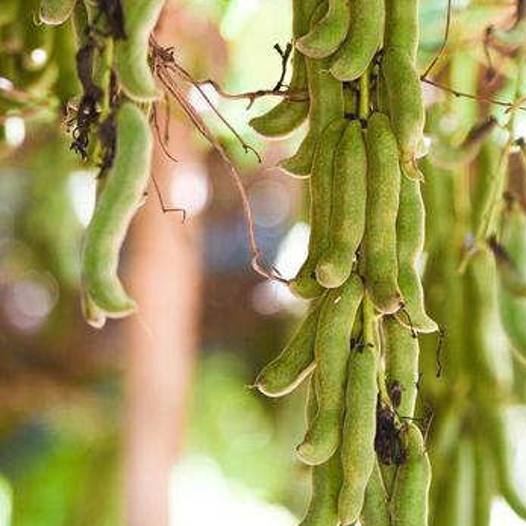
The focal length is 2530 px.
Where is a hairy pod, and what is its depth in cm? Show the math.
Location: (115, 212)
Edges: (97, 314), (137, 105)
Apparent span = √((137 − 97)² + (314 − 105)²) = 213 px
True span ≈ 8.9 cm
Distance = focal length × true span ÷ apparent span = 2530 × 8.9 ÷ 213 = 105.7 cm
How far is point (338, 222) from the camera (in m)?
1.17
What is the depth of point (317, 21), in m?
1.20
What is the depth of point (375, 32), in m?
1.19
